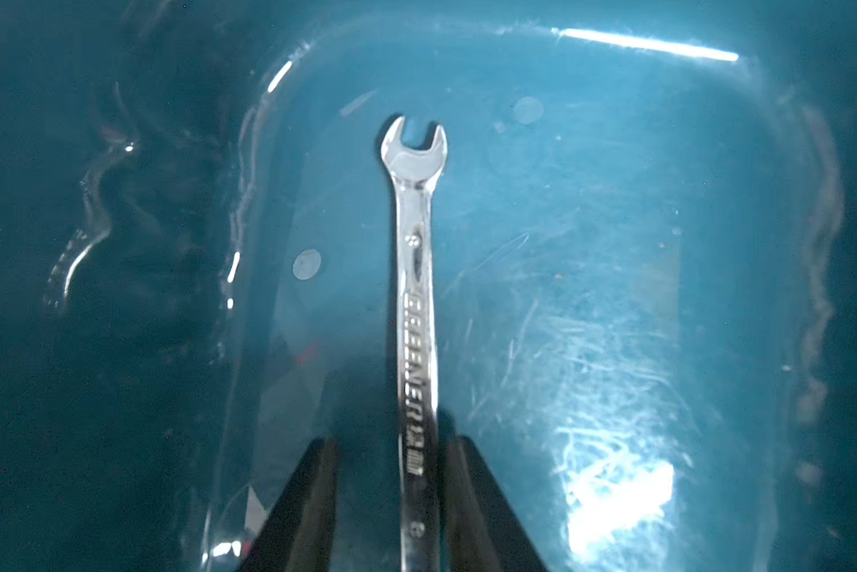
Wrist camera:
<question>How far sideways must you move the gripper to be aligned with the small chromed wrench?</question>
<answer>Roughly 0.6 centimetres right for the small chromed wrench.</answer>
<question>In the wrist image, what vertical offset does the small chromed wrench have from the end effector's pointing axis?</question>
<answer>Offset is 5.8 centimetres up.</answer>
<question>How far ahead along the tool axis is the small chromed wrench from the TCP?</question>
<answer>Around 3.1 centimetres to go.</answer>
